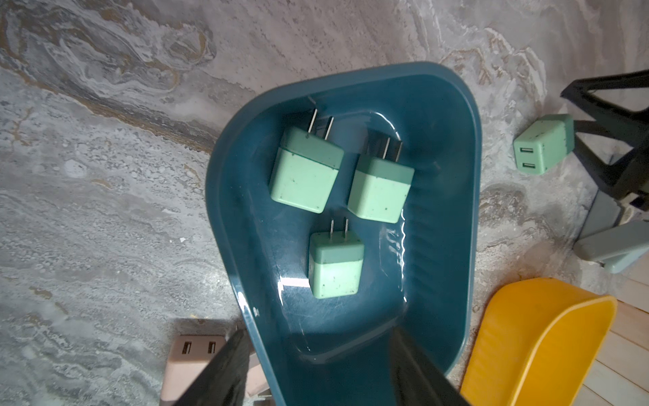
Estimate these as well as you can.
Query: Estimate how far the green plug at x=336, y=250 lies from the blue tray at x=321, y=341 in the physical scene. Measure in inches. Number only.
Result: 3.9
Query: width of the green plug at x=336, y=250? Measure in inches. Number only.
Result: 1.7
